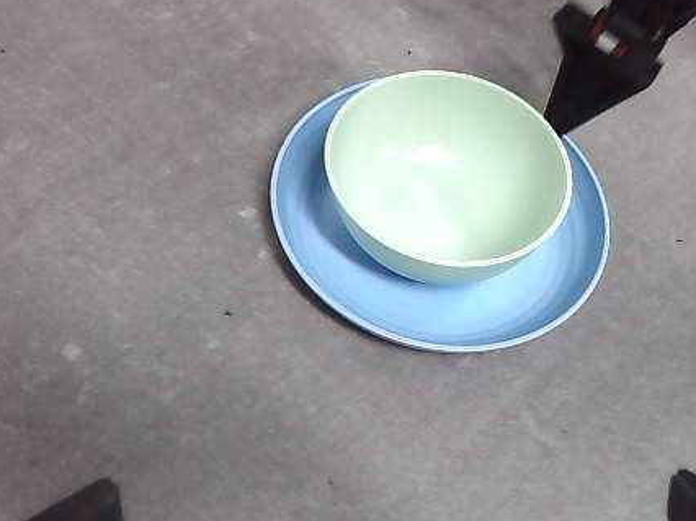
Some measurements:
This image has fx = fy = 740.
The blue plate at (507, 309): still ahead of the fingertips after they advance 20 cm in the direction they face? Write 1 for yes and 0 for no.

1

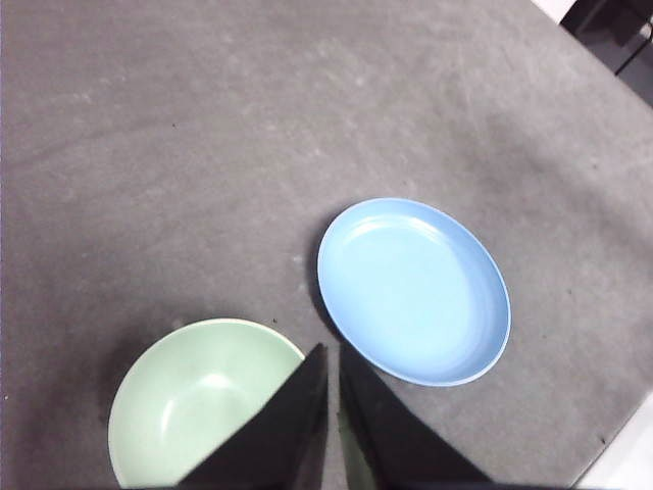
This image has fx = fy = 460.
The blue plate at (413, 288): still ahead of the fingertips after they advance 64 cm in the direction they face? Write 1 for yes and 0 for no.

0

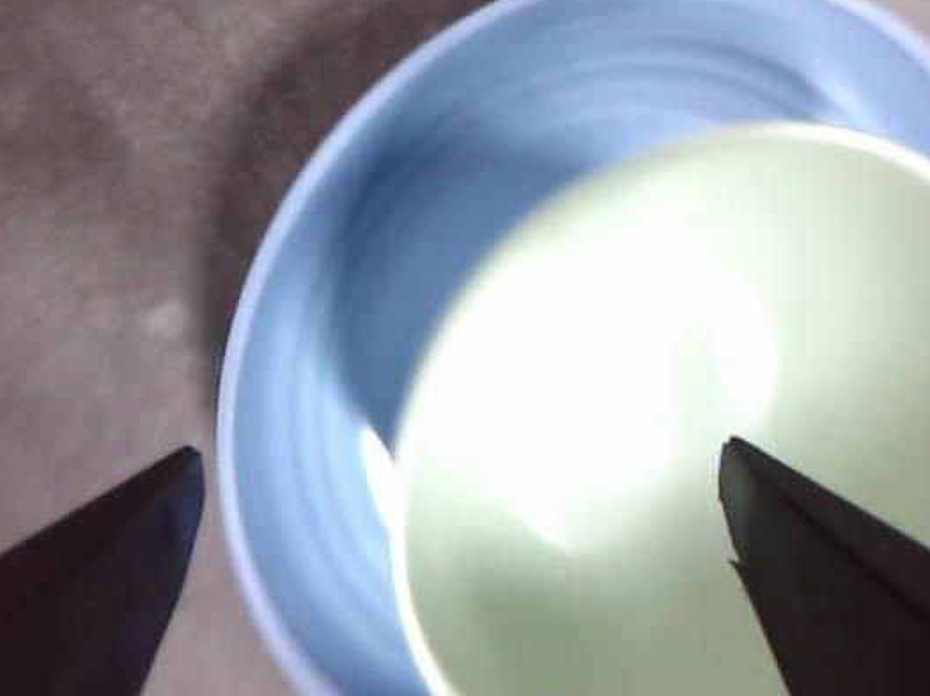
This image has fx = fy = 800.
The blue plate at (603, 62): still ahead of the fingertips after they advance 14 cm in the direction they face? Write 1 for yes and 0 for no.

0

